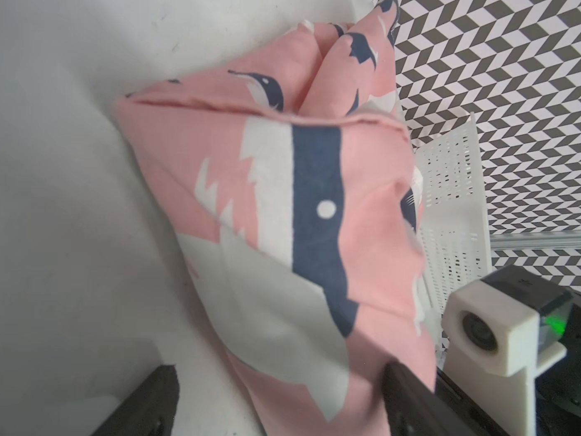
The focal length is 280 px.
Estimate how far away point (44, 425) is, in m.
0.071
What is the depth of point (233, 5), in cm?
14.0
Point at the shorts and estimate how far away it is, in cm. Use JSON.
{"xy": [276, 227], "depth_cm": 7.6}
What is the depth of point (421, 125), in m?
0.555
